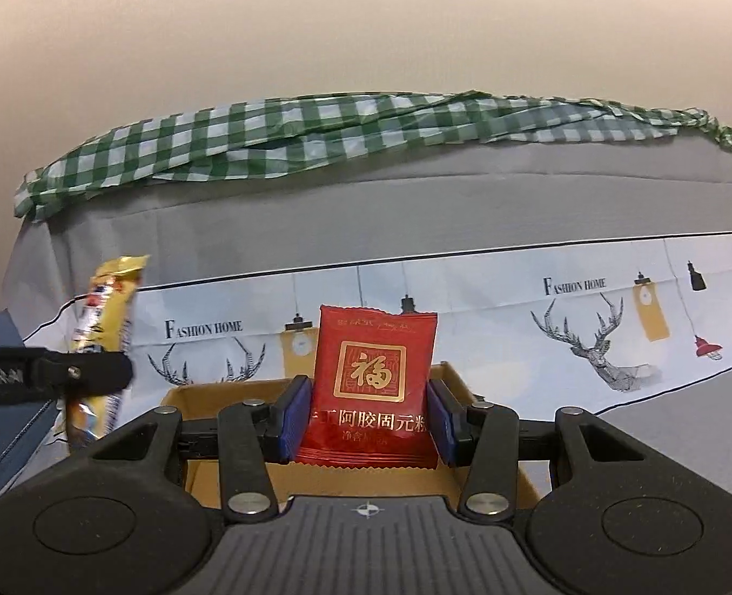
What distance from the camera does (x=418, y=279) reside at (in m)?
0.610

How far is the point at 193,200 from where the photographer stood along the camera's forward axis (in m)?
0.573

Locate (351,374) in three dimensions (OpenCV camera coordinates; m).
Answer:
(-0.005, 0.027, 0.139)

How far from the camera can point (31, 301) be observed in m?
0.495

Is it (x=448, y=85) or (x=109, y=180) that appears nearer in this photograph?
(x=109, y=180)

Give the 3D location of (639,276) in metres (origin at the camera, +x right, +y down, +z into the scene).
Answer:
(0.503, -0.036, 0.620)

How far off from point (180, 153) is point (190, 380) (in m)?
0.351

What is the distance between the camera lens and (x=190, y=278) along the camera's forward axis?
0.584 m

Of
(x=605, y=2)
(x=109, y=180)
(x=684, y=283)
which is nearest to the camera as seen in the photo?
(x=109, y=180)

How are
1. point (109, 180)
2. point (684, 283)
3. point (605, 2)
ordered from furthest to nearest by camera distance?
point (605, 2) → point (684, 283) → point (109, 180)

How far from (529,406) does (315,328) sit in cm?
32.5

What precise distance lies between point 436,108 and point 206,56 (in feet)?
1.544

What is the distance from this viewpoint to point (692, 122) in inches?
25.31

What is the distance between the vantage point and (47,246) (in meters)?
0.515

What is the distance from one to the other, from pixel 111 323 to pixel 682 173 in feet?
3.265

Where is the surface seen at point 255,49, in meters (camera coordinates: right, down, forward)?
(-0.219, -0.485, 0.663)

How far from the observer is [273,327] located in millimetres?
594

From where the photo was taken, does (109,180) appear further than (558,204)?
No

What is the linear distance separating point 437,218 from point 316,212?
0.612 ft

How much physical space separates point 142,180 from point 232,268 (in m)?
0.208

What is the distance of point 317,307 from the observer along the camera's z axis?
0.597 m

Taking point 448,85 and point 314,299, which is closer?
point 314,299

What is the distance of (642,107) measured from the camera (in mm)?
660
